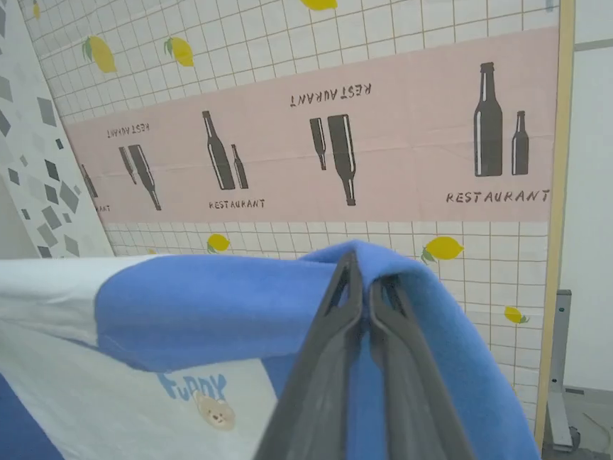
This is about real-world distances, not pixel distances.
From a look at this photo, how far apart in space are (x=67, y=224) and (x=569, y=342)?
1603 mm

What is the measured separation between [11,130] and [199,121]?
2.754 ft

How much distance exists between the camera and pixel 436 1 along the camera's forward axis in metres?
0.53

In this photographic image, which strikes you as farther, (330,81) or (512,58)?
(330,81)

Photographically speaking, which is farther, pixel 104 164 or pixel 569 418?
pixel 104 164

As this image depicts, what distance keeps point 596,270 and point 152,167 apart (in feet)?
3.71

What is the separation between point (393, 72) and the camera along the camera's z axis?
0.61m

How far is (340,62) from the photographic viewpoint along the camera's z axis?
646 mm

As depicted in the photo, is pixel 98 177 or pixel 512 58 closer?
pixel 512 58

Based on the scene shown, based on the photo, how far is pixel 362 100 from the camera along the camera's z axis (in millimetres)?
650

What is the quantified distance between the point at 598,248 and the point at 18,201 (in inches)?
73.88

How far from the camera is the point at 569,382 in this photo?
0.83 meters

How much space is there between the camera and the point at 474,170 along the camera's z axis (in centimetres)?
59.3

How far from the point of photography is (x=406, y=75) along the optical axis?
59.7 centimetres

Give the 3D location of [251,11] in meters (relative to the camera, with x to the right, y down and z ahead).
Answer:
(-0.106, -0.426, 0.692)

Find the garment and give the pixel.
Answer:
(197,309)

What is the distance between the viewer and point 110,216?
117.7 centimetres

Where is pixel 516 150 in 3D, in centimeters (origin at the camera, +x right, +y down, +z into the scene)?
(35.4, -13.5, 54.8)
